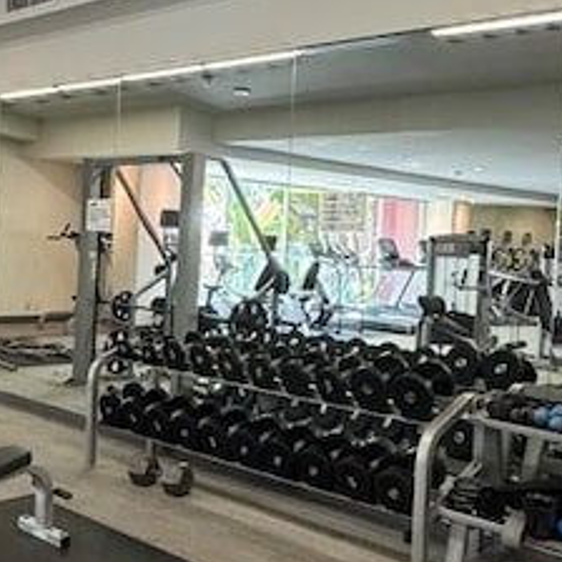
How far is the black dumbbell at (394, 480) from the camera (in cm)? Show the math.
Opposite edges: (396, 453), (394, 515)
Real span ≈ 26.8 cm
Span in the image = √((396 - 394)² + (515 - 453)²) = 62 px
Focal length ≈ 900 px
Distance = focal length · real span / span in the image = 900 · 26.8 / 62 = 389.0 cm
